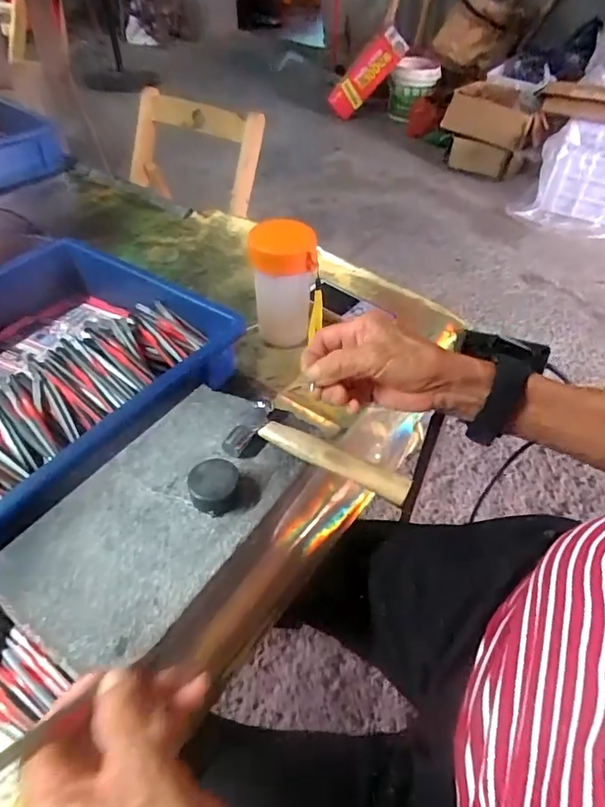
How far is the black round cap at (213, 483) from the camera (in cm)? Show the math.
Edges: (213, 457), (213, 516)
True size ≈ 4.5 cm
Size in pixels = 516 - 457 = 59 px
Focal length ≈ 500 px
Depth = focal length × true size / size in pixels = 500 × 4.5 / 59 = 38.1 cm
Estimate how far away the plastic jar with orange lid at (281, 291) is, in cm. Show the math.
Edges: (283, 218), (283, 348)
True size ≈ 14.7 cm
Size in pixels = 348 - 218 = 130 px
Depth = focal length × true size / size in pixels = 500 × 14.7 / 130 = 56.5 cm
